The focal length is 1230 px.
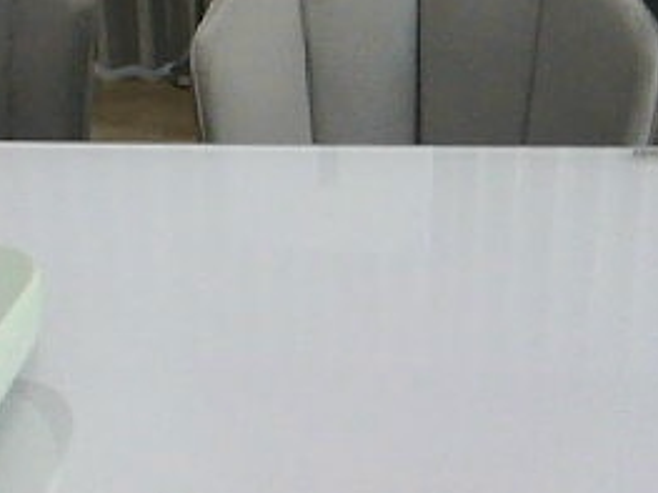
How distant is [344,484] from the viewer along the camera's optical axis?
1.624ft

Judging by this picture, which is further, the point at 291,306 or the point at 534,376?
the point at 291,306

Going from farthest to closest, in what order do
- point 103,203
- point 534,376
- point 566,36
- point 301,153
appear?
1. point 566,36
2. point 301,153
3. point 103,203
4. point 534,376

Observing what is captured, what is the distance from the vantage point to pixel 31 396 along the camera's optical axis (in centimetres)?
56.3

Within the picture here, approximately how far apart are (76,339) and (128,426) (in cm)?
9.7

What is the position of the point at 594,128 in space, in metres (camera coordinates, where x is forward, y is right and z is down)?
(1.276, 0.273, -0.121)

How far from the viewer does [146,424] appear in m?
0.539

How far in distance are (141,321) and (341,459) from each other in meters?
0.170

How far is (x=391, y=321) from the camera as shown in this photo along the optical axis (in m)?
0.639

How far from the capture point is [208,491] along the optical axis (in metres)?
0.490

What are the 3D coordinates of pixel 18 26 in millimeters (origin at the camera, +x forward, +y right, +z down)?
(1583, -399, -283)

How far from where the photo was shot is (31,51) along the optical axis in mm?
1563

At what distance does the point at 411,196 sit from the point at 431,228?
2.42 inches

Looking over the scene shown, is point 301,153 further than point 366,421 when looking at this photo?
Yes

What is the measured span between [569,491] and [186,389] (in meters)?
0.182

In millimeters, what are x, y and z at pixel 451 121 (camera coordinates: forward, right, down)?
(1361, 135, -138)

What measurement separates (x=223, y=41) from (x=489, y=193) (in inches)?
20.36

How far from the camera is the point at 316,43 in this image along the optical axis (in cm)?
133.5

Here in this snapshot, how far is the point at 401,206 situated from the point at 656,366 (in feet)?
0.834

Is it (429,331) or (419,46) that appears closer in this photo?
(429,331)

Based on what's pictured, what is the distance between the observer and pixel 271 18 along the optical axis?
51.33 inches

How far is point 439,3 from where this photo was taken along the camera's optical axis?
135.5 centimetres

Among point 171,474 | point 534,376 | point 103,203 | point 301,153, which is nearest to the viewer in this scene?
point 171,474
